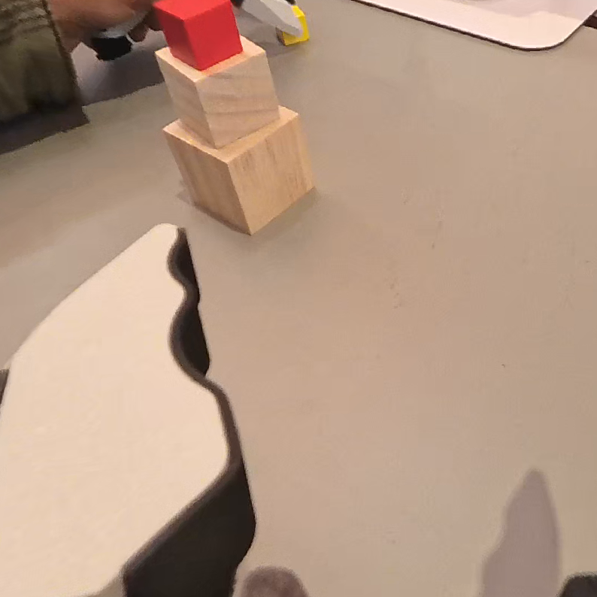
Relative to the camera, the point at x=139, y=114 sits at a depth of 44 cm.
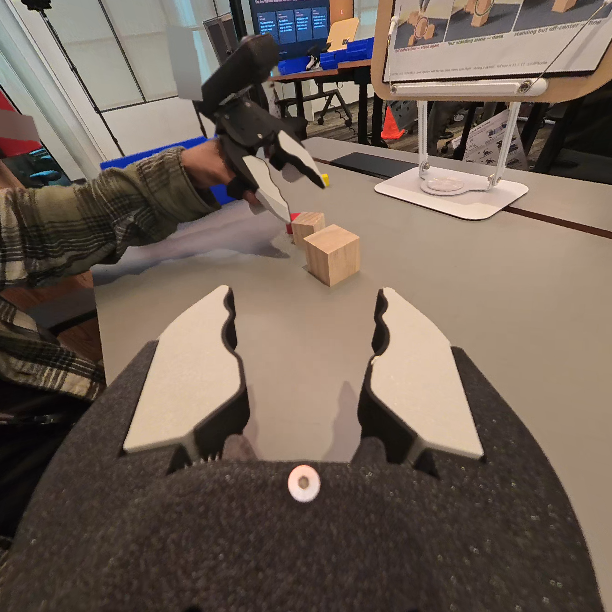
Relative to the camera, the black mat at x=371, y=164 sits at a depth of 64 cm.
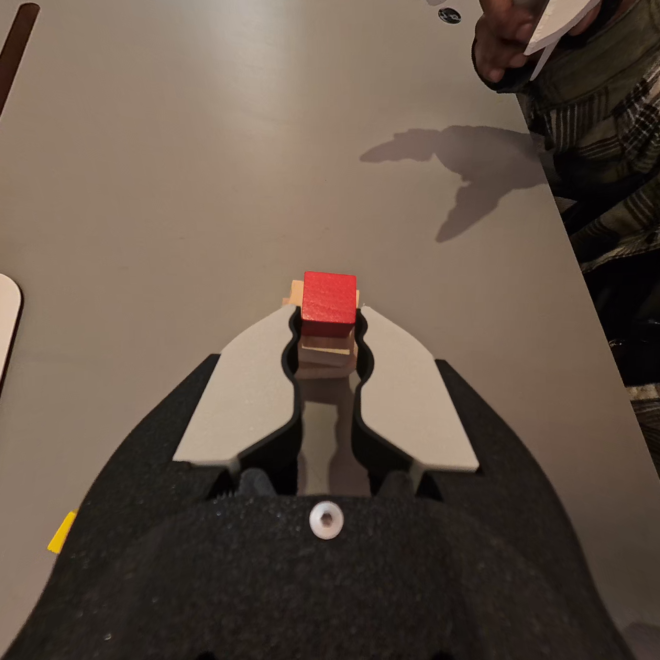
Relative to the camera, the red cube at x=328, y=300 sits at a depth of 13 cm.
